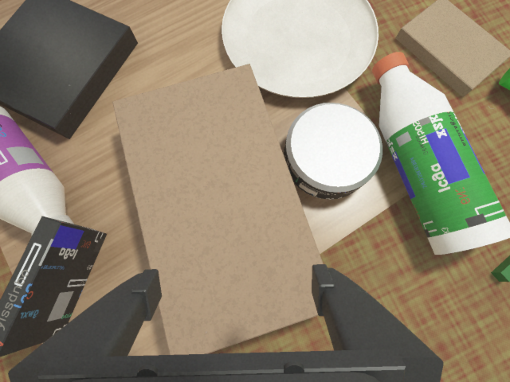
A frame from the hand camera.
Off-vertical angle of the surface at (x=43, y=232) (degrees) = 90
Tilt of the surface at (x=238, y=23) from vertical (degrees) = 69
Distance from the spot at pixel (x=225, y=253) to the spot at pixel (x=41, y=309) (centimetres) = 14
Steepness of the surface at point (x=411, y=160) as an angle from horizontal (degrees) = 65
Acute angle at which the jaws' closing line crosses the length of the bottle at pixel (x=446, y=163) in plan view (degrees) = 75
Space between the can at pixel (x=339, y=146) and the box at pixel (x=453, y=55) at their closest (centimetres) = 11
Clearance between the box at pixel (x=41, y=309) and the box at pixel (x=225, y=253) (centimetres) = 5
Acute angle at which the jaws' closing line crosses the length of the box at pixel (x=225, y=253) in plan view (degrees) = 74
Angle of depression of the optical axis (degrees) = 75
